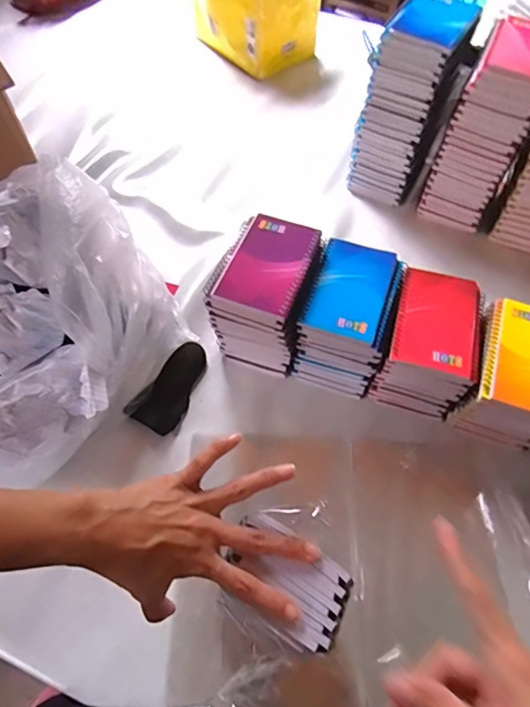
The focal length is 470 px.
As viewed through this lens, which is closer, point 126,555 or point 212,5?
point 126,555

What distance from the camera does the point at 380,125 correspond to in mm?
657

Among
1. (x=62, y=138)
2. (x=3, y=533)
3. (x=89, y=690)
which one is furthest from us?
(x=62, y=138)

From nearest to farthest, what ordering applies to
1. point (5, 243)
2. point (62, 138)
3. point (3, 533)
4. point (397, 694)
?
point (397, 694) → point (3, 533) → point (5, 243) → point (62, 138)

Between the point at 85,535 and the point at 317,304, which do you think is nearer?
the point at 85,535

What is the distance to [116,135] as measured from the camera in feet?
2.557

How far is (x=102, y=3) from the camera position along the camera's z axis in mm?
1008

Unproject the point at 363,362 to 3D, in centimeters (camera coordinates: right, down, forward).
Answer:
(10.7, 1.0, 50.9)

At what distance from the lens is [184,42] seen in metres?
0.947

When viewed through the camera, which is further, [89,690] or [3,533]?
[89,690]

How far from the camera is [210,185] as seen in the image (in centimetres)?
74.9

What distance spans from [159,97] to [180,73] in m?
0.085

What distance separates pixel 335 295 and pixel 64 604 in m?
0.416

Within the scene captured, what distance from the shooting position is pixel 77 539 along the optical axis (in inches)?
11.77

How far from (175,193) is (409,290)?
0.417 m

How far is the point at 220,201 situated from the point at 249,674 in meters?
0.619

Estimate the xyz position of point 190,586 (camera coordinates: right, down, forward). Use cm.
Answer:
(-7.4, 23.1, 46.3)

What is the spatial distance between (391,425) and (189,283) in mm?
326

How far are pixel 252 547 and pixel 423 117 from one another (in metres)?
0.576

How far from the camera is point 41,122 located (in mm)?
801

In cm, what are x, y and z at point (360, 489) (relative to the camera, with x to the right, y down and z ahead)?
(10.3, 14.8, 50.6)

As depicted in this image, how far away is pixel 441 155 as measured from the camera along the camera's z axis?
63.9cm

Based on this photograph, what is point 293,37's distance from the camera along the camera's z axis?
0.853m
